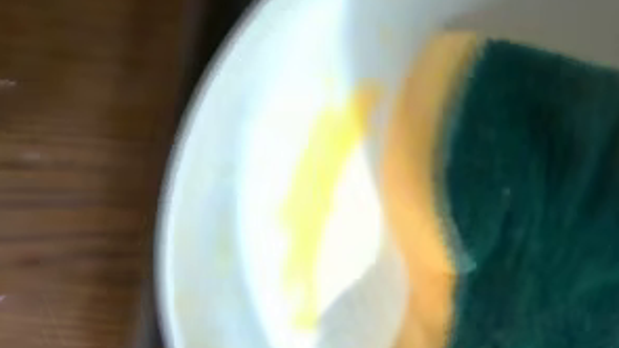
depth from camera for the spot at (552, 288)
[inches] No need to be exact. ~6 inches
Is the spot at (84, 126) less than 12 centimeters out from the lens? no
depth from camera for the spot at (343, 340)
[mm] ~194 millimeters
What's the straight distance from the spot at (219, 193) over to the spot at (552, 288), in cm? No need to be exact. ~9 centimeters
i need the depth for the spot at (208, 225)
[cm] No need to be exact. ~17 centimeters
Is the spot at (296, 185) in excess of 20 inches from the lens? no
